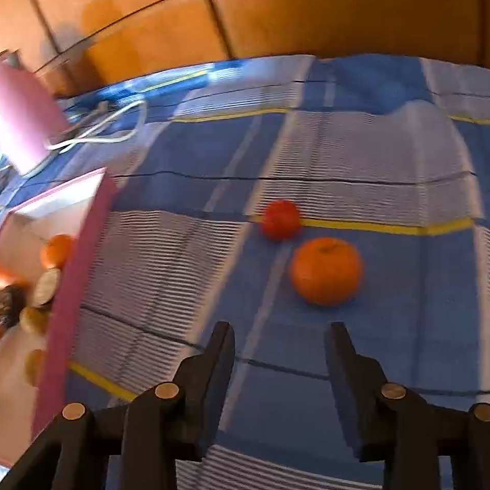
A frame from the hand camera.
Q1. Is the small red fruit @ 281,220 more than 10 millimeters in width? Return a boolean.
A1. true

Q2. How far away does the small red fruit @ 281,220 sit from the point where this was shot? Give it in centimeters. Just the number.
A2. 21.6

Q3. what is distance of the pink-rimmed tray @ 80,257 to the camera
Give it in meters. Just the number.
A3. 0.233

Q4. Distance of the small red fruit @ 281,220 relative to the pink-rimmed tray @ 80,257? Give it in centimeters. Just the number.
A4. 17.5

